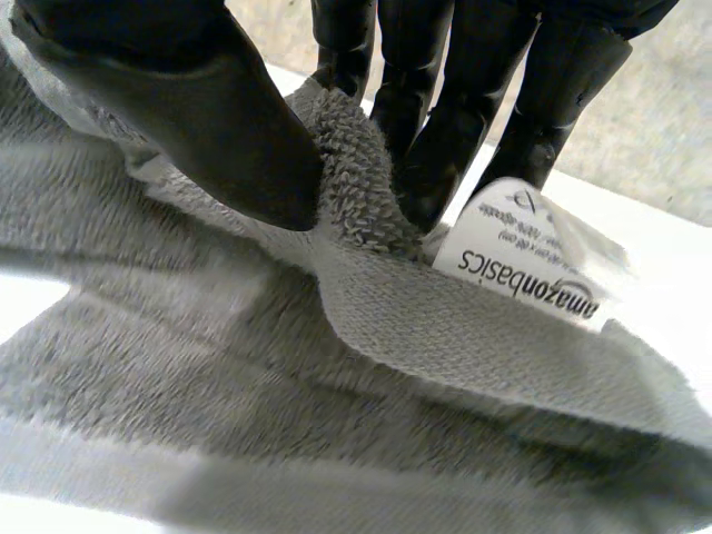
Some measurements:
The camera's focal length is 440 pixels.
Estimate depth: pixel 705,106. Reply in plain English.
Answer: Roughly 50.9 centimeters from the viewpoint.
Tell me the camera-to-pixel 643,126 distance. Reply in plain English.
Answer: I'd say 54.2 centimeters.
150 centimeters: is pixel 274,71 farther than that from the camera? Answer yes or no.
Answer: No.
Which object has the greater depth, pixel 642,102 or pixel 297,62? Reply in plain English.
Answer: That's pixel 297,62.
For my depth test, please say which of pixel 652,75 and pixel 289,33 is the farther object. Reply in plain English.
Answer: It would be pixel 289,33.
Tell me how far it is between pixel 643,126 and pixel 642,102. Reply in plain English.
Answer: It comes to 2.8 centimeters.
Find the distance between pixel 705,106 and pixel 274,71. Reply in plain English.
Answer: About 59.3 centimeters apart.
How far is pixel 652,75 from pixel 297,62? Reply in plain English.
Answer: Straight line: 50.0 centimeters.
